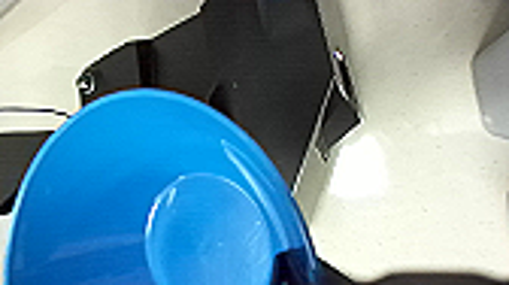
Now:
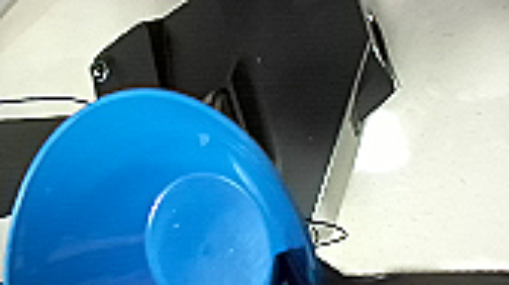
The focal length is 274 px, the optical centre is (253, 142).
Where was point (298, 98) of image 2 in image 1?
[268, 123]
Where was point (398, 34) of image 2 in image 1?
[369, 69]
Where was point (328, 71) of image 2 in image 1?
[296, 100]
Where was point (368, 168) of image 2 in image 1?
[337, 191]
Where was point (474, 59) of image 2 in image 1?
[435, 97]
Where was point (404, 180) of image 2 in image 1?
[371, 205]
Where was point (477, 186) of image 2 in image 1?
[437, 215]
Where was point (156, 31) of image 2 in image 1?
[143, 51]
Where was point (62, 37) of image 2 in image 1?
[54, 46]
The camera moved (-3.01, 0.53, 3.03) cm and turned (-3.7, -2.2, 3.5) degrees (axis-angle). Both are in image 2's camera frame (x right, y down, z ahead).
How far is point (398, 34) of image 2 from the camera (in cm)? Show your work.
Same point in image 1: (369, 69)
Lens distortion: small
With the camera's turn undone = (369, 69) rotated by (3.7, 2.2, -3.5) degrees = (379, 41)
Disparity in x = 379 − 398 = -19 px
Pixels from centre = 379 − 253 = 126 px
Depth = (focal length × move right − pixels from centre × move ahead) / disparity = (274 × (-3.01) − 126 × 3.03) / (-19) = (-824.74 − 381.78) / (-19) = -1206.52 / (-19) = 63.5 cm
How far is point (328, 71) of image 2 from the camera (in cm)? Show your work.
Same point in image 1: (296, 100)
Lens distortion: small
With the camera's turn undone = (296, 100) rotated by (3.7, 2.2, -3.5) degrees = (304, 78)
Disparity in x = 304 − 328 = -24 px
Pixels from centre = 304 − 253 = 51 px
Depth = (focal length × move right − pixels from centre × move ahead) / disparity = (274 × (-3.01) − 51 × 3.03) / (-24) = (-824.74 − 154.53) / (-24) = -979.27 / (-24) = 40.8 cm
